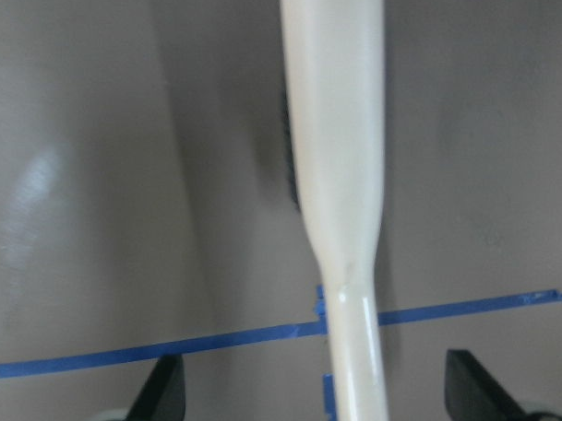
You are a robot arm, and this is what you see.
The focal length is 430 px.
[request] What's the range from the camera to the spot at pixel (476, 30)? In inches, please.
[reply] 9 in
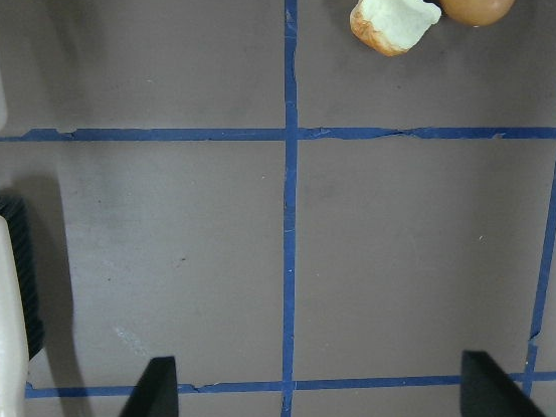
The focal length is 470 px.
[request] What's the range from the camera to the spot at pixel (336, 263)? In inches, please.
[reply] 17 in
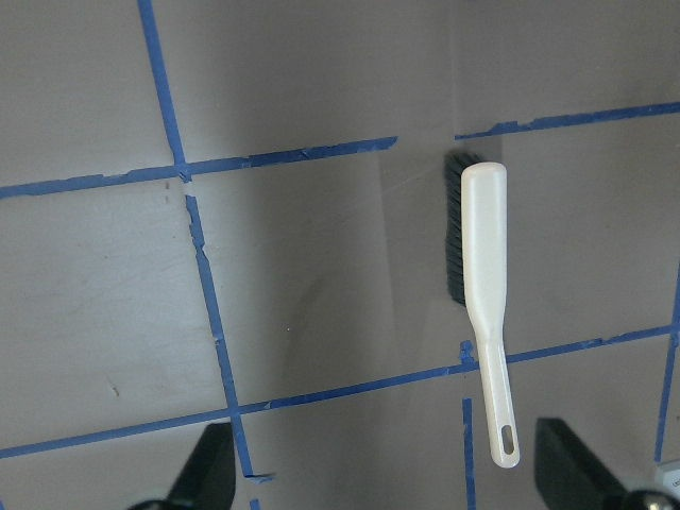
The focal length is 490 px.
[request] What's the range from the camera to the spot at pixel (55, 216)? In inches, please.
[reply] 16 in
